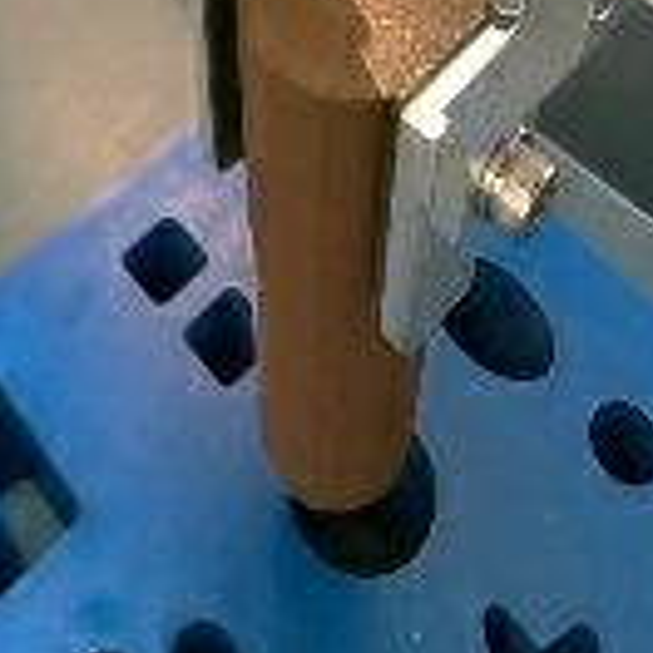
Question: How far does the surface at (254, 422) sit from the surface at (606, 630)?
Answer: About 10.7 centimetres.

Question: Taking the surface at (606, 630) as the closer one, how much farther is the surface at (165, 86)?
Answer: About 15.7 centimetres.

Question: Which of these two is further from the camera: the surface at (274, 324), the surface at (482, 531)?
Answer: The surface at (482, 531).

Question: What distance separates the surface at (46, 368) from the camera?
Answer: About 23.5 centimetres.

Question: From where the camera is, is the surface at (284, 106) the more distant one compared to the surface at (254, 422)?
Answer: No.

